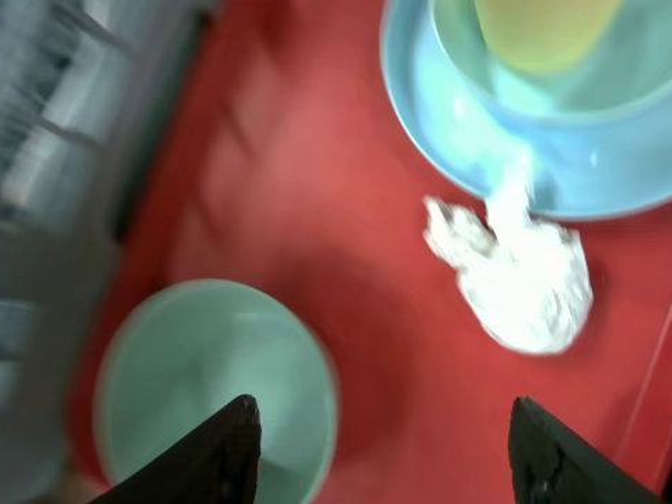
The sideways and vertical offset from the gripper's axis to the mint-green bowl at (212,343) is 9.4 cm to the left and 7.7 cm down.
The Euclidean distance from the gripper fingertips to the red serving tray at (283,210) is 18.4 cm.
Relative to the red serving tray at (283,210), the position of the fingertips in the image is lower.
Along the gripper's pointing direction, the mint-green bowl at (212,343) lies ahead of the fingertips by 13.0 cm.
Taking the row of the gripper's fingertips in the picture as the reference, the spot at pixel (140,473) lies below it.
